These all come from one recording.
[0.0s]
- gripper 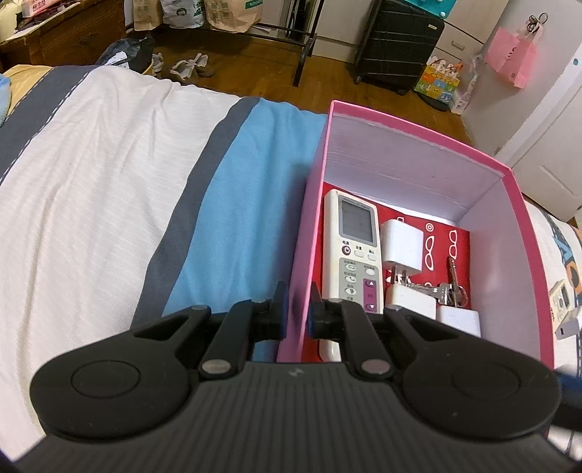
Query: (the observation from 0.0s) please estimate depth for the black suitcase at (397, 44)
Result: 108.5 cm
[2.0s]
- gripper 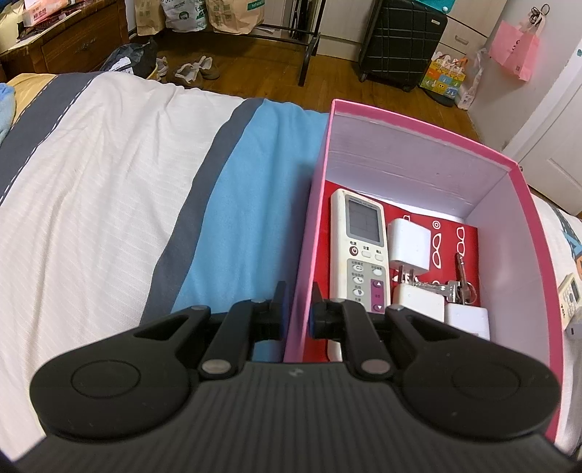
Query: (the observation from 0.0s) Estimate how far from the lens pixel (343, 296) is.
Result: 19.5 cm
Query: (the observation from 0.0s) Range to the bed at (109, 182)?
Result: 25.2 cm
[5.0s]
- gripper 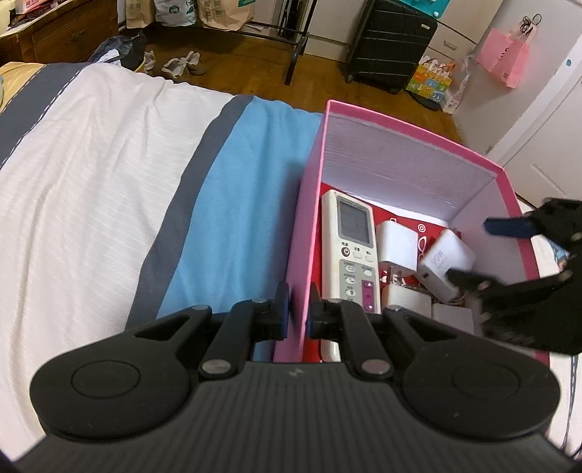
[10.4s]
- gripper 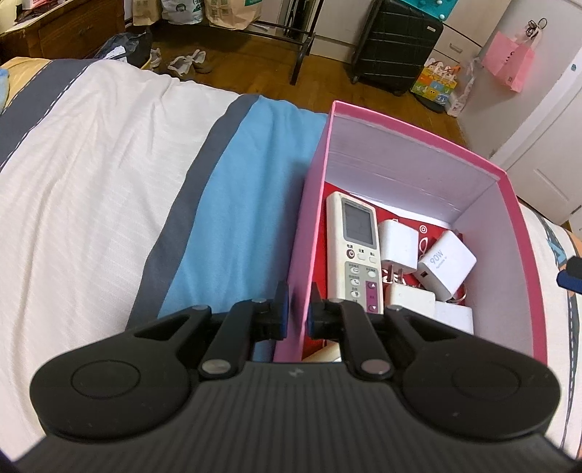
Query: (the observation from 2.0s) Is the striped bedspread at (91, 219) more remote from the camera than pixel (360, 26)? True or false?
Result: false
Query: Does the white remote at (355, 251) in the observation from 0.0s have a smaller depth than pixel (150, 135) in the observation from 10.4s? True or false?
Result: true
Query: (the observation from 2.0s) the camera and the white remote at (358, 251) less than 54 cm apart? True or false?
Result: true
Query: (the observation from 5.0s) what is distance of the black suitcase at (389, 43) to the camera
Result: 109.7 cm
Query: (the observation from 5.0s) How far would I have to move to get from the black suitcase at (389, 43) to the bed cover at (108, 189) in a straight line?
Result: 142.1 cm
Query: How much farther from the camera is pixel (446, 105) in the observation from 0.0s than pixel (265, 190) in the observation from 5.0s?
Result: 115.0 cm
